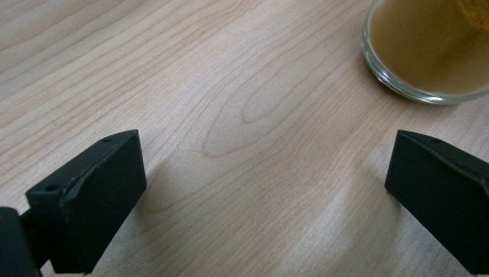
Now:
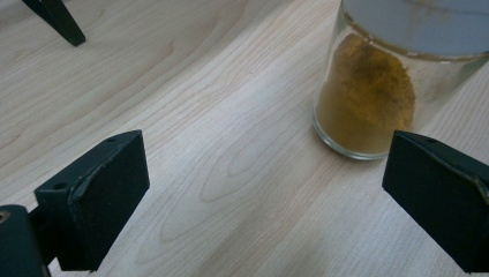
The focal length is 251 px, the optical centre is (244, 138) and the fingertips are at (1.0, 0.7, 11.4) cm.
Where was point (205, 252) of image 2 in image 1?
[213, 226]
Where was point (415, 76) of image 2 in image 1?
out of view
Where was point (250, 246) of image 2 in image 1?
[276, 220]
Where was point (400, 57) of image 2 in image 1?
out of view
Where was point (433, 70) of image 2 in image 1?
out of view
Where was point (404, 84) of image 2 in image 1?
out of view
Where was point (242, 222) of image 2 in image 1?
[264, 186]
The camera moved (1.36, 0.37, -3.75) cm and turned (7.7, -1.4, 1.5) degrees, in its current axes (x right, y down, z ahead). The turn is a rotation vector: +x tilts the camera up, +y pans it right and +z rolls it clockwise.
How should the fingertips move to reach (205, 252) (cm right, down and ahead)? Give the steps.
In image 1: (213, 226)
Lens distortion: small
Corrected for the turn = (213, 226) rotated by (-7.7, 1.4, -1.5) degrees = (220, 266)
Disparity in x = 220 - 205 = 15 px
Pixels from centre = 220 - 244 = -24 px
Depth = (focal length * move right - pixels from centre * move ahead) / disparity = (251 * 1.36 - (-24) * (-3.75)) / 15 = (341.36 - 90) / 15 = 251.36 / 15 = 16.8 cm
Right of the camera = (x - centre x) * depth / focal length = (205 - 244) * 16.8 / 251 = -2.6 cm
Down from the camera = (y - centre y) * depth / focal length = (252 - 138) * 16.8 / 251 = 7.6 cm
Offset = (right, down, depth) - fingertips = (-2.6, 7.6, 16.8) - (1.0, 0.7, 11.4) = (-3.6, 6.9, 5.4) cm
Between the fingers? no
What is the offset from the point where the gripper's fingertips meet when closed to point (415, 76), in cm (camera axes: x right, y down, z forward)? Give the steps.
In image 1: out of view, so can't triangulate
Depth by eye: about 13.2 cm
Right of the camera = (x - centre x) * depth / focal length = (415 - 244) * 13.2 / 251 = 9.0 cm
Down from the camera = (y - centre y) * depth / focal length = (76 - 138) * 13.2 / 251 = -3.3 cm
Offset = (right, down, depth) - fingertips = (9.0, -3.3, 13.2) - (1.0, 0.7, 11.4) = (8.0, -4.0, 1.8) cm
Between the fingers? no
